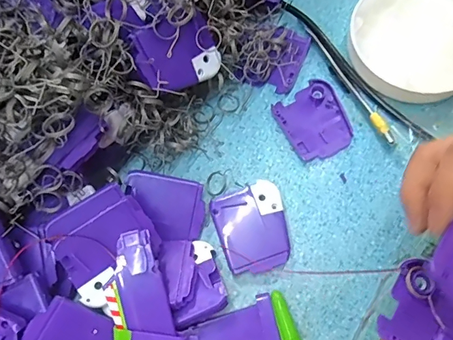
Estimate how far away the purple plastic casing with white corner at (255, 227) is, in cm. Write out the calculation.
Endpoints: (244, 188), (271, 270)
Real span ≈ 6.3 cm
Span in the image = √((271 − 244)² + (270 − 188)²) = 86 px
Focal length ≈ 410 px
Distance = focal length × real span / span in the image = 410 × 6.3 / 86 = 30.0 cm
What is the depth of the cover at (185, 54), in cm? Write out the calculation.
Endpoints: (137, 67), (213, 39)
Real span ≈ 5.8 cm
Span in the image = √((213 − 137)² + (67 − 39)²) = 81 px
Distance = focal length × real span / span in the image = 410 × 5.8 / 81 = 29.4 cm
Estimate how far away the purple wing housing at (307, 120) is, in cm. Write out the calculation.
Endpoints: (297, 92), (335, 154)
Real span ≈ 5.8 cm
Span in the image = √((335 − 297)² + (154 − 92)²) = 73 px
Distance = focal length × real span / span in the image = 410 × 5.8 / 73 = 32.6 cm
